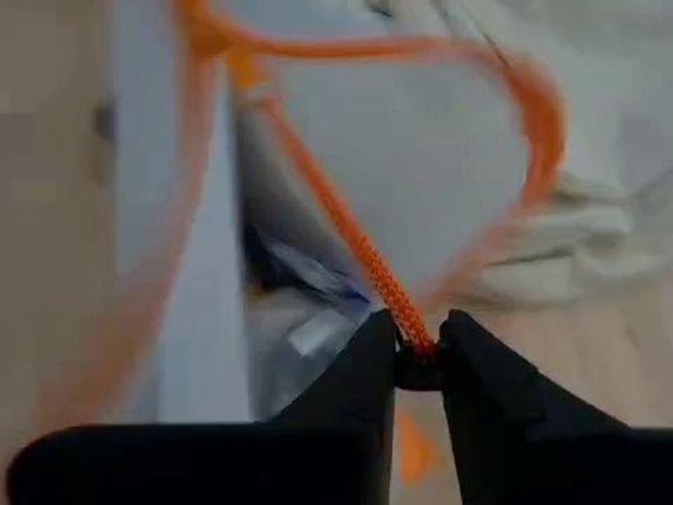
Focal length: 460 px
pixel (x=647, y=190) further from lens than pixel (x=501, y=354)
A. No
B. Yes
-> B.
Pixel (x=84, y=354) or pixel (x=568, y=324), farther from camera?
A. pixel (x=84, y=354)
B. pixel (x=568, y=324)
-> B.
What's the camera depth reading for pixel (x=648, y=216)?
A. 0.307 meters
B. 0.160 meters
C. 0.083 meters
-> A.
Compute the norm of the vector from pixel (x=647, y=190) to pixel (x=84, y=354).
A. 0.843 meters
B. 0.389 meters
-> B.
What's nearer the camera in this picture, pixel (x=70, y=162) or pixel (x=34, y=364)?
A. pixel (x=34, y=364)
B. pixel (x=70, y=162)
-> A.
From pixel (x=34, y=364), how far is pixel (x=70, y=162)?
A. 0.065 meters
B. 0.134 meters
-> B.
